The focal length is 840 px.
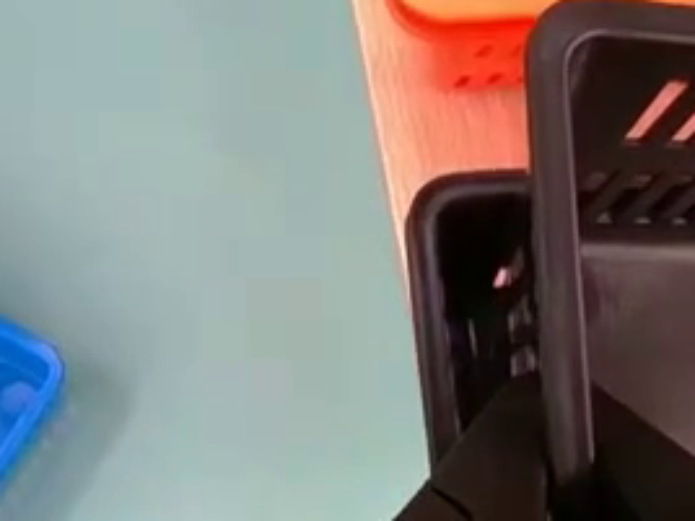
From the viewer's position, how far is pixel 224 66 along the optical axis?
0.364 meters

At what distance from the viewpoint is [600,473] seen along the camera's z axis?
0.263ft

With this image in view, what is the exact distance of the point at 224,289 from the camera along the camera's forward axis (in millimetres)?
347

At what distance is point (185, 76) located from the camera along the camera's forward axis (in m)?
0.363

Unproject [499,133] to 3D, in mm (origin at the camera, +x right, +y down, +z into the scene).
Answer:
(36, -30, 199)

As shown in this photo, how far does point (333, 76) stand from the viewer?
1.201ft

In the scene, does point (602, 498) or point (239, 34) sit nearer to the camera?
point (602, 498)

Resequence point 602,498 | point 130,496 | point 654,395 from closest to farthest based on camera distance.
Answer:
point 602,498
point 654,395
point 130,496

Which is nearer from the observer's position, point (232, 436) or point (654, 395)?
point (654, 395)

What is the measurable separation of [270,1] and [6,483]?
21.6 cm

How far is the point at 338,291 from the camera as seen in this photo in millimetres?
349

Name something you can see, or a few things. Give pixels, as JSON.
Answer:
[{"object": "shelf", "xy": [470, 314]}]

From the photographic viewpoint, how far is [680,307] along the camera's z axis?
0.150 metres

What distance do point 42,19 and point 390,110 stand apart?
216mm

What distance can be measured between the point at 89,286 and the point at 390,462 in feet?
0.442

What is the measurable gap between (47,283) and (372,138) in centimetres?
13.8

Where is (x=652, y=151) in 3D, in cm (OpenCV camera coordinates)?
(4.7, -1.7, 12.6)

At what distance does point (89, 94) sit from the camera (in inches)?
14.16
